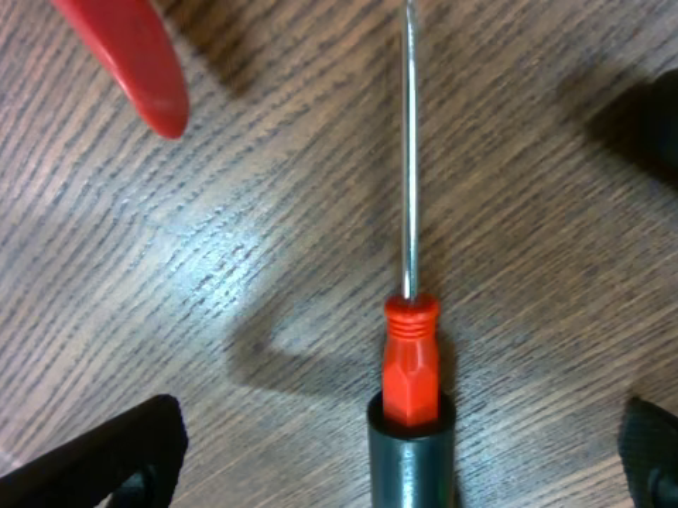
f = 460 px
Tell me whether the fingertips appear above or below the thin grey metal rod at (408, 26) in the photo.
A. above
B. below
B
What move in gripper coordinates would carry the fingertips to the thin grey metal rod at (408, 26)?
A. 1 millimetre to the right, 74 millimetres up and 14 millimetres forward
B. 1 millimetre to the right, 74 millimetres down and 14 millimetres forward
A
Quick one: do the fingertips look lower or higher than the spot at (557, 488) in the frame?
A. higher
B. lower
A
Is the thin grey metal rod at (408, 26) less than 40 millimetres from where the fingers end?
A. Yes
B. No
B
